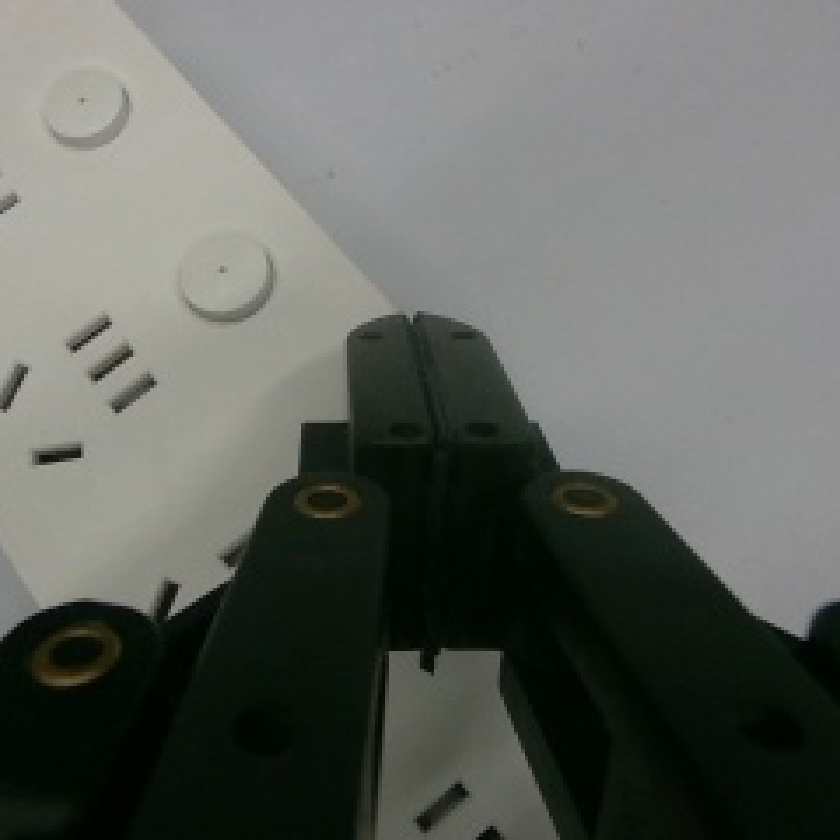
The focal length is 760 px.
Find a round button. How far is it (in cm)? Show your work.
Pixel: (229, 274)
Edge pixels: (180, 278), (271, 278)
Span in the image = 271 - 180 = 91 px
Physical span ≈ 1.4 cm
Distance from the camera = focal length · physical span / span in the image = 760 · 1.4 / 91 = 11.7 cm
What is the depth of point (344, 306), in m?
0.117
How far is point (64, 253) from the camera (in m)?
0.124
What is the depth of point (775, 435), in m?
0.137
